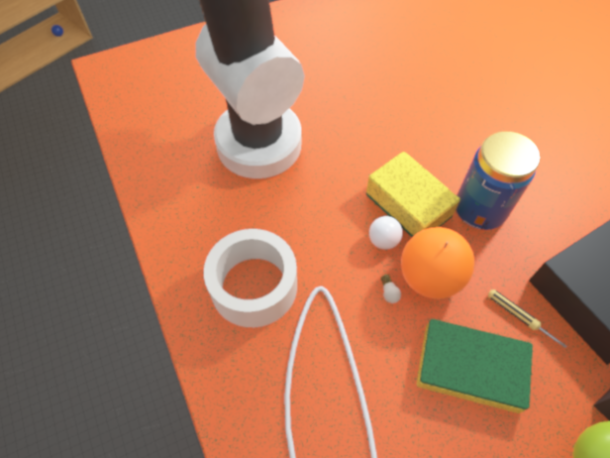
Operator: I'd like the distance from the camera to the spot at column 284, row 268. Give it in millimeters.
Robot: Around 562 mm
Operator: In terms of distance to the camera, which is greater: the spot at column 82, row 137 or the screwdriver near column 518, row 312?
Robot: The spot at column 82, row 137
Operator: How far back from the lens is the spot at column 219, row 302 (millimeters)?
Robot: Around 540 mm
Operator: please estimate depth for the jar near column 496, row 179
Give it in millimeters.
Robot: Around 561 mm
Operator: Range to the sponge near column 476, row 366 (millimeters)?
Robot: Around 527 mm
